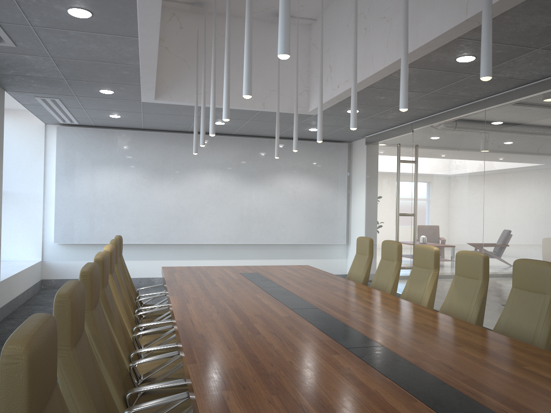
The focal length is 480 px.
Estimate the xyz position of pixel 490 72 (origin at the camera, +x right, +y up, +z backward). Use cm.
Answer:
(134, 84, -298)

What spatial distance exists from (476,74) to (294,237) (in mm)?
6310

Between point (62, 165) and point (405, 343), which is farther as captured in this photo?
point (62, 165)

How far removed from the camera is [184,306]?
425cm

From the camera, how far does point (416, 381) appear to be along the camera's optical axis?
2.50 m

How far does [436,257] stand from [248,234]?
20.5 feet

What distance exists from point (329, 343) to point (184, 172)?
8.08 m

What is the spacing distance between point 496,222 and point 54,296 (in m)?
8.06

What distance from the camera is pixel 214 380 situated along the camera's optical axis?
2445 mm

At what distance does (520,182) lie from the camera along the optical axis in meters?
6.44

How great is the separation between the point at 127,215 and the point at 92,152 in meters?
1.51

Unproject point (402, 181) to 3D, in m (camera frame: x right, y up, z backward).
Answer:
(2.50, 0.49, -9.39)

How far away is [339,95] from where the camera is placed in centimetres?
706

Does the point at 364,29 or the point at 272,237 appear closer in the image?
the point at 364,29

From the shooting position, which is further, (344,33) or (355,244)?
(355,244)

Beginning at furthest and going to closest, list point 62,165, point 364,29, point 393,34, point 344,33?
point 62,165, point 344,33, point 364,29, point 393,34

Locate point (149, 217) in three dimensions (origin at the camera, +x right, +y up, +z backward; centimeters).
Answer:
(-276, -24, -1050)

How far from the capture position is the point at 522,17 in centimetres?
417

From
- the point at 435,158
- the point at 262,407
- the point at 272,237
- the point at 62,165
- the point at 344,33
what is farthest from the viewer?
the point at 272,237

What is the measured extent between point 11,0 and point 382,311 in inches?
164

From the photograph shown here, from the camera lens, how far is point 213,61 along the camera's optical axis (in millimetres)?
5549

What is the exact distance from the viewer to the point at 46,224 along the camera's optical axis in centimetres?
1014

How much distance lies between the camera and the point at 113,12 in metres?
4.25
